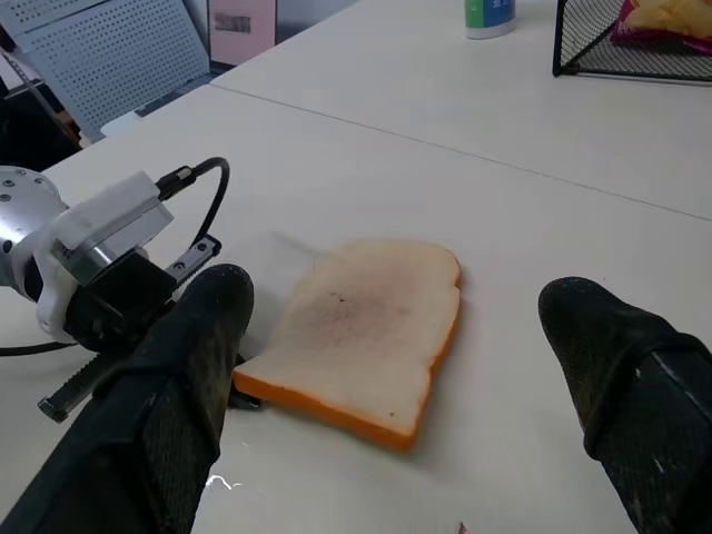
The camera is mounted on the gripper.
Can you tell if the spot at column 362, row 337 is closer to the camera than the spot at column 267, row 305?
Yes

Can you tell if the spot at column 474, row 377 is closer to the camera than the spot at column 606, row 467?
No

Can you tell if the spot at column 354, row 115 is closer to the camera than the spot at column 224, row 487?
No

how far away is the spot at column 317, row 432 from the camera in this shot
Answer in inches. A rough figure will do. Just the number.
9

